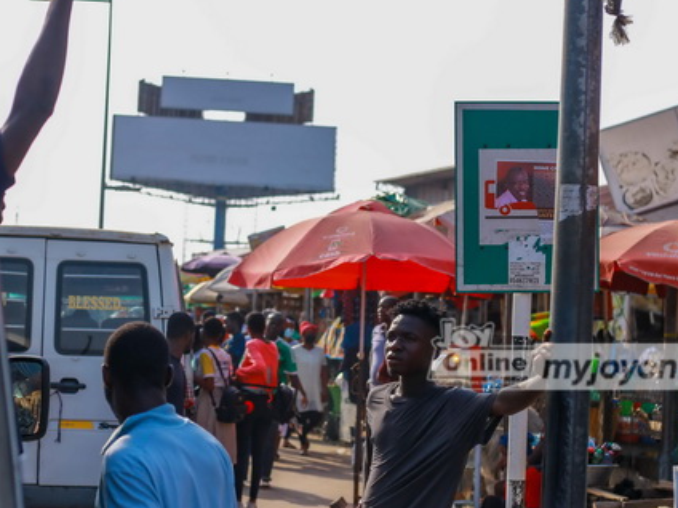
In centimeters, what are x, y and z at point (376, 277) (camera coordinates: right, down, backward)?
(36, 22, -1153)

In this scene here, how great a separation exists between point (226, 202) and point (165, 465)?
73.2 meters

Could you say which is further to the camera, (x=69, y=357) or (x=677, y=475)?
(x=69, y=357)

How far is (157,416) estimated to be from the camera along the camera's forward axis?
3.12 meters

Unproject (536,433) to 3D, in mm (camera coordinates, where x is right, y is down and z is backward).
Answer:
(1553, 1418, -9579)

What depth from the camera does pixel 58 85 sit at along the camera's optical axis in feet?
9.20

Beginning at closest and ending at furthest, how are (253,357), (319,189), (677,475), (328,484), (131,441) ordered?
(131,441) < (677,475) < (253,357) < (328,484) < (319,189)

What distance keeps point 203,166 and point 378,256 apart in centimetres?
6271

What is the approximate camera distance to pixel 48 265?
348 inches

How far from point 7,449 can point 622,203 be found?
1220 cm

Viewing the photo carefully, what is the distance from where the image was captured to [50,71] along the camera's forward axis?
2.82 metres

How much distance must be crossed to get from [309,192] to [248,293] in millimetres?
43951

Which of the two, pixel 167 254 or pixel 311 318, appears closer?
pixel 167 254

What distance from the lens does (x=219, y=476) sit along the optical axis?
10.3 feet

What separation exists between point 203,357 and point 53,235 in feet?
6.62

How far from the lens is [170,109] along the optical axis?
76215mm

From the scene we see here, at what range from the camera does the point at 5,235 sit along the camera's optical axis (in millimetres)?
8922

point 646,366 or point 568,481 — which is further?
point 646,366

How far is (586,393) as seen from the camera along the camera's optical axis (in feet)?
16.0

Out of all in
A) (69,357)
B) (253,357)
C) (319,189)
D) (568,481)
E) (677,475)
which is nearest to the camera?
(568,481)

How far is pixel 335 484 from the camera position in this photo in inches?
551

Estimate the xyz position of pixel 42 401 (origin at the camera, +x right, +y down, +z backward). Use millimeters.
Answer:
(-736, 367, -2954)

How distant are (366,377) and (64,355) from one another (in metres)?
3.67
